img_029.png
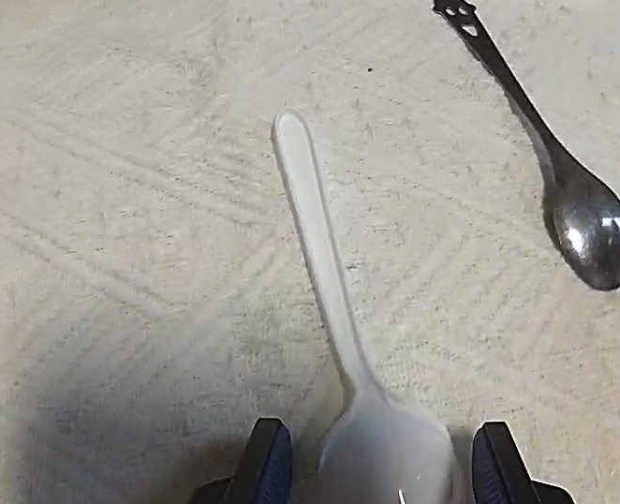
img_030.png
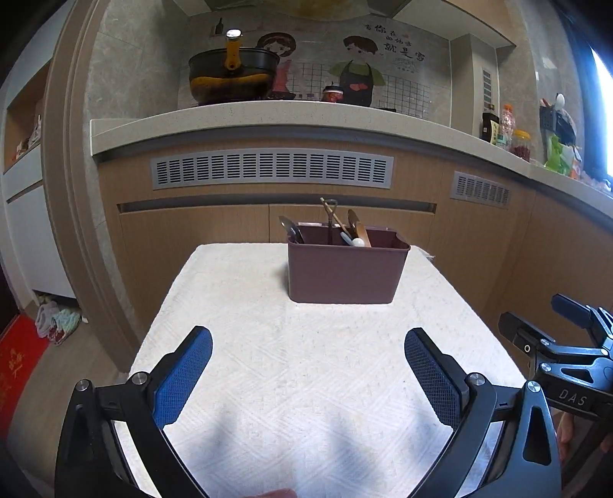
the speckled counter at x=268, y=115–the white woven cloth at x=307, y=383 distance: 479 millimetres.
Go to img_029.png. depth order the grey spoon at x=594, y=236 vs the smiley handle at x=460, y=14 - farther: The smiley handle.
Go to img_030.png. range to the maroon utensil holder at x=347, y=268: 346 millimetres.
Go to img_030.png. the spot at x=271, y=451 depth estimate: 168 millimetres.
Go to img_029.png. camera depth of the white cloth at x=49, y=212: 154 millimetres.
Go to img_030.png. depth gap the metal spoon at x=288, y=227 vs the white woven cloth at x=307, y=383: 121 millimetres.
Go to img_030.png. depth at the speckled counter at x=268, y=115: 417 millimetres.
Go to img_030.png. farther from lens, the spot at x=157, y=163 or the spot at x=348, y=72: The spot at x=348, y=72.
